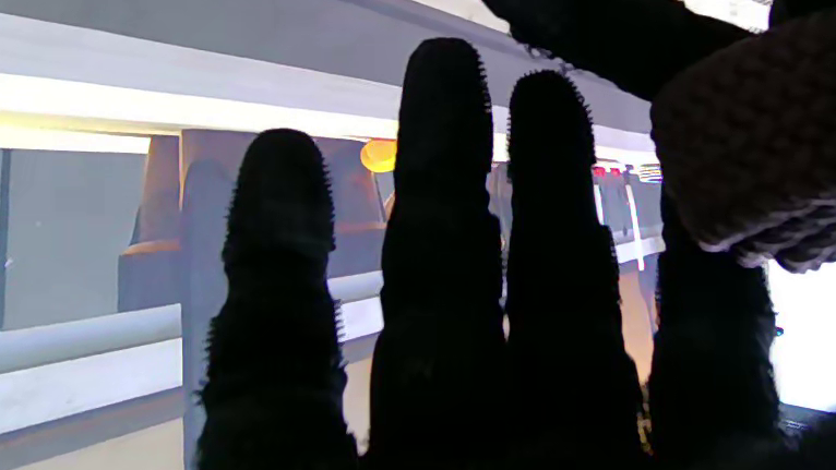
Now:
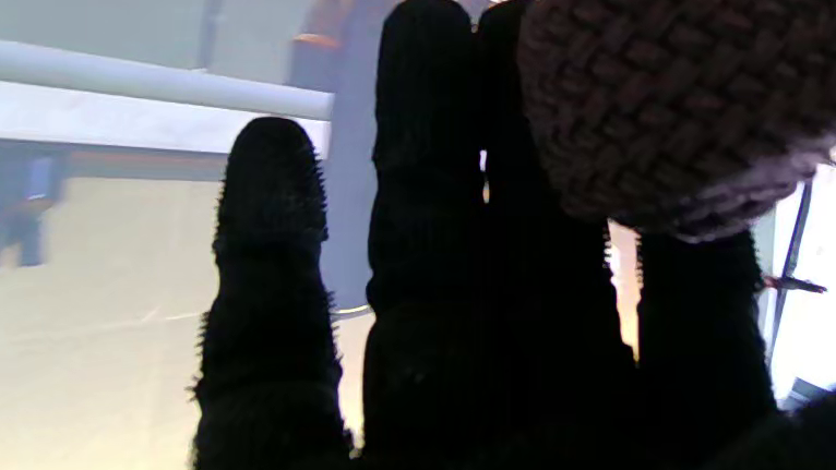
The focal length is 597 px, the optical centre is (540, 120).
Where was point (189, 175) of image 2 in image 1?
[6, 461]
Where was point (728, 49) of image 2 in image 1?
moved
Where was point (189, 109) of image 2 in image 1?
out of view
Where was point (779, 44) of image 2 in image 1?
moved
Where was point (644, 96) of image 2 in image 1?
moved
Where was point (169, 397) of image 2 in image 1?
out of view
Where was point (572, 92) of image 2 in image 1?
moved
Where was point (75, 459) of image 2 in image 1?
out of view
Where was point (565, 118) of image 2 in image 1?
moved
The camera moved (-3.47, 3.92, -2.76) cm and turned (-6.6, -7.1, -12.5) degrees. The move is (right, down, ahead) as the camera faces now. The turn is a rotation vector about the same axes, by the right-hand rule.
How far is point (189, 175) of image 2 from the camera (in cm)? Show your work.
In image 1: (6, 461)
Lens distortion: too large to triangulate
Depth by eye ≈ 33.4 cm
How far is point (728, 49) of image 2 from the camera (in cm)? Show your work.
In image 1: it moved, so can't triangulate
Depth by eye ≈ 7.4 cm
